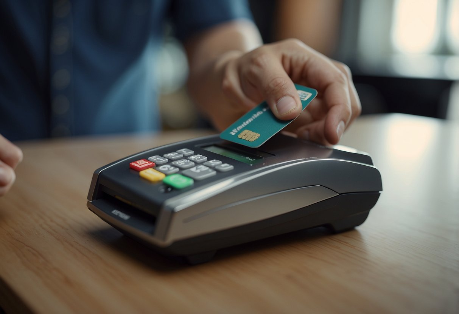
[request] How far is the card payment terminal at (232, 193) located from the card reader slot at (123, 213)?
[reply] They're about 6.0 cm apart.
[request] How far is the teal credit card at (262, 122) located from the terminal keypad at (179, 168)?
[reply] They're about 7.4 cm apart.
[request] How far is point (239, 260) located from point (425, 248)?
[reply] They're about 11.0 cm apart.
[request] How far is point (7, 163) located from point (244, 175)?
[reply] They're about 15.6 cm apart.
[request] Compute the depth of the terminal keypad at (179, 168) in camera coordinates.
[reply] I'd say 37.4 cm.
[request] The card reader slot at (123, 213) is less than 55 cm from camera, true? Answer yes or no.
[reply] yes
